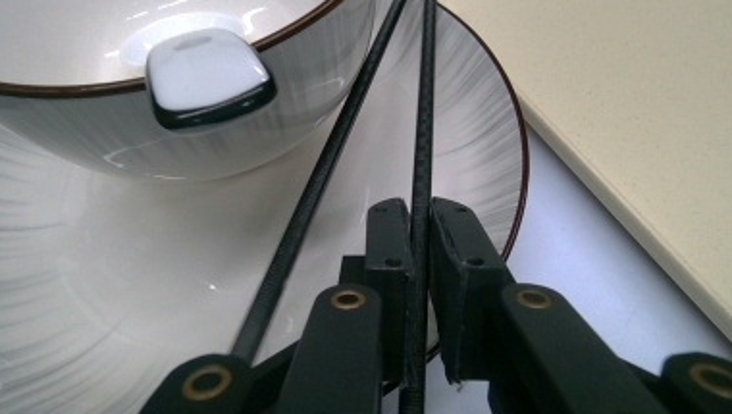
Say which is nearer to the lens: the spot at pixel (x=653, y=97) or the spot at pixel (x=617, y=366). the spot at pixel (x=617, y=366)
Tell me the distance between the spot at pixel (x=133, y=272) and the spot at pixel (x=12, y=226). 0.042 m
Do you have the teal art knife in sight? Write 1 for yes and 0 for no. 0
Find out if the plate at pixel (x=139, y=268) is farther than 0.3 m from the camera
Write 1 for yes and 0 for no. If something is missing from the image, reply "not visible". 0
